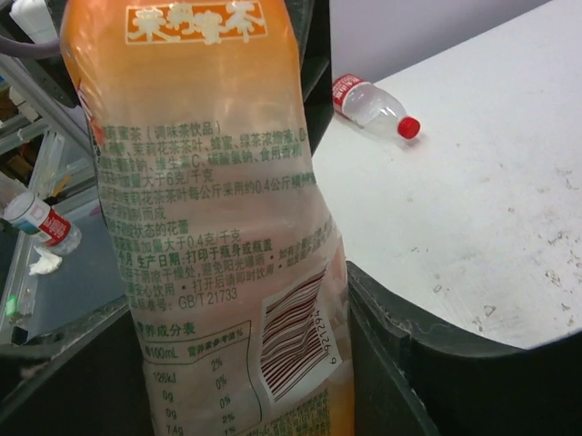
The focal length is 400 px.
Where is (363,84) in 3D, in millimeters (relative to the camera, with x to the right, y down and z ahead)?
(123, -229, 680)

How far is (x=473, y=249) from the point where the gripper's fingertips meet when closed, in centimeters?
42.4

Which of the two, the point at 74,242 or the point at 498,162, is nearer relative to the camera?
the point at 498,162

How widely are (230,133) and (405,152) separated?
1.907 feet

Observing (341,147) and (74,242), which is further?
(74,242)

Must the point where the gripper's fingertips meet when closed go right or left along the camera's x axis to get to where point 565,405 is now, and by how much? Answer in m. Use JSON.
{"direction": "right", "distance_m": 0.032}

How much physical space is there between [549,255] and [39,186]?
104.4cm

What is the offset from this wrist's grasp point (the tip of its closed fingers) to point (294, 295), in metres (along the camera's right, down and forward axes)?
(0.011, 0.000, -0.056)

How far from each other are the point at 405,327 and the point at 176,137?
0.062 m

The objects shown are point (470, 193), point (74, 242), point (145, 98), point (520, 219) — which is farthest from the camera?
point (74, 242)

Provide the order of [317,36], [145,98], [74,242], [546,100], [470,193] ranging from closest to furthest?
[145,98] → [317,36] → [470,193] → [546,100] → [74,242]

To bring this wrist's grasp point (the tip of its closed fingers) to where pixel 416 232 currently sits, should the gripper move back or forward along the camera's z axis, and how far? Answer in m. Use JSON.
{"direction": "forward", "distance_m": 0.390}

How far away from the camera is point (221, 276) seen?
8.5 cm

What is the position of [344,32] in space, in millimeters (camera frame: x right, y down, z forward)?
(94, -333, 708)

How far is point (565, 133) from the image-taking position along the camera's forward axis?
1.818 feet

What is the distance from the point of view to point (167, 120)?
83mm

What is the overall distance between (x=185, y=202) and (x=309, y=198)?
29 millimetres

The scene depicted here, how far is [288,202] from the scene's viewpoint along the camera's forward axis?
91mm

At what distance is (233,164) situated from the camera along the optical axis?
0.086 m

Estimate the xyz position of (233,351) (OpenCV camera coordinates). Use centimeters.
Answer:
(-1.3, 3.0, 8.7)

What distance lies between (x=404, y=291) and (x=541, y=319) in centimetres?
14.5

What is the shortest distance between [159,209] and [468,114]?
2.124ft

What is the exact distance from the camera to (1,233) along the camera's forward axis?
2055mm

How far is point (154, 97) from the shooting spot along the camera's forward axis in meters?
0.082

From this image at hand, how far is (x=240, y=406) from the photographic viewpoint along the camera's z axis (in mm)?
90

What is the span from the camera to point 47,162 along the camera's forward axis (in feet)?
3.272

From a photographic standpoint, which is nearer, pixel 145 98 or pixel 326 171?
pixel 145 98
